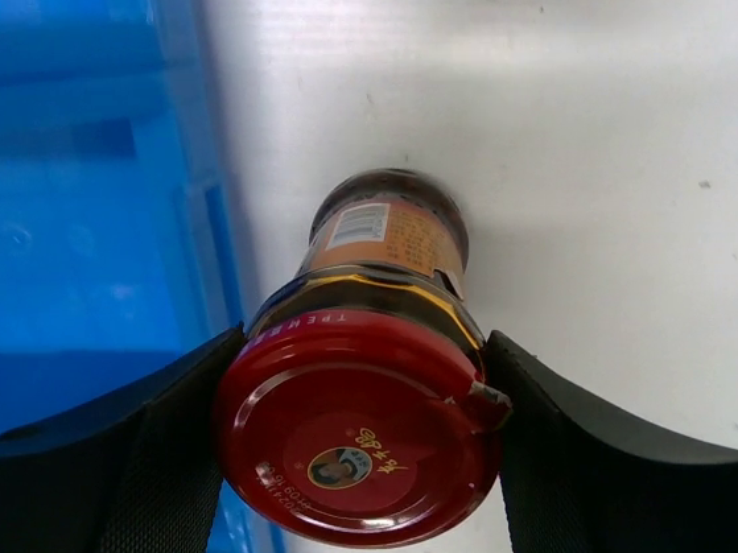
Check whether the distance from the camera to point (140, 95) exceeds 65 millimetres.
yes
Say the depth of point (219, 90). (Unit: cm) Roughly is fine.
around 22 centimetres
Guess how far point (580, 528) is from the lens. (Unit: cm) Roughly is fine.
around 8 centimetres
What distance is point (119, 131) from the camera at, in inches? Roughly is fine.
around 9 inches
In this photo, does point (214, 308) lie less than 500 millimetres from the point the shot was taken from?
yes
